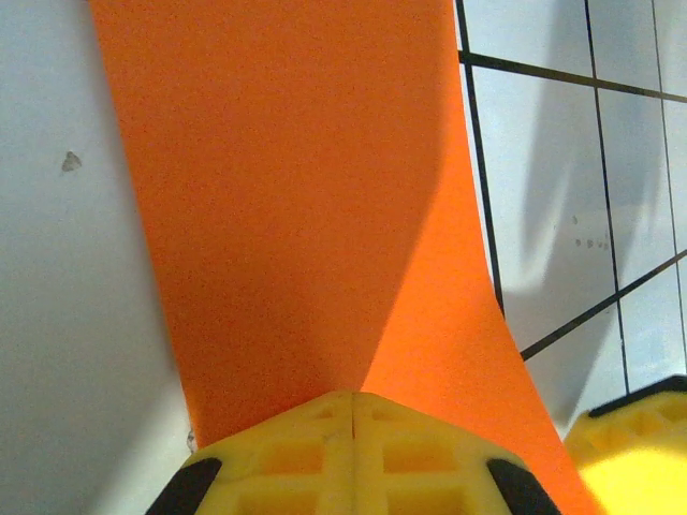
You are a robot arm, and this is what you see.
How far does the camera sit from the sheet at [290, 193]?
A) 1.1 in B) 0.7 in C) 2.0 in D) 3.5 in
D
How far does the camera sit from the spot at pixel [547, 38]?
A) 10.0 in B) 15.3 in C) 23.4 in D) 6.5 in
D
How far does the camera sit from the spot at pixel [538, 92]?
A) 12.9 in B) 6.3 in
B
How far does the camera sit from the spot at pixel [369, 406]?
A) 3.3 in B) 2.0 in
A
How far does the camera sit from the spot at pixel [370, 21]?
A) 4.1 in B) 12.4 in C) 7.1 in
A
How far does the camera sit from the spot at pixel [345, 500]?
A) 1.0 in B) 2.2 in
B
